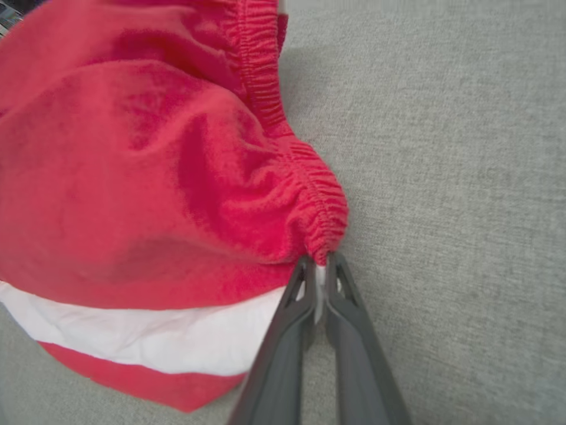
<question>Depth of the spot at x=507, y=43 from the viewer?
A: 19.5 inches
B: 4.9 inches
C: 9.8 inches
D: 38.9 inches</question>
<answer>B</answer>
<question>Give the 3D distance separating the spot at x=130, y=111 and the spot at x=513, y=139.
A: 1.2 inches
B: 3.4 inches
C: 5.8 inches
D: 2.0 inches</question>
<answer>C</answer>
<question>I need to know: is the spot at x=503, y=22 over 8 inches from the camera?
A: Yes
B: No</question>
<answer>B</answer>
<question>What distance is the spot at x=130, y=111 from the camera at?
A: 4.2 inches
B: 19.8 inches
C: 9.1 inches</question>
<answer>A</answer>
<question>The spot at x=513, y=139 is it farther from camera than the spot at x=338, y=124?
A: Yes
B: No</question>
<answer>B</answer>
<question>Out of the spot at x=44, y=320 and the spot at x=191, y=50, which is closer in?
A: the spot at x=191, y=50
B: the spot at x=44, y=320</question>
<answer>A</answer>
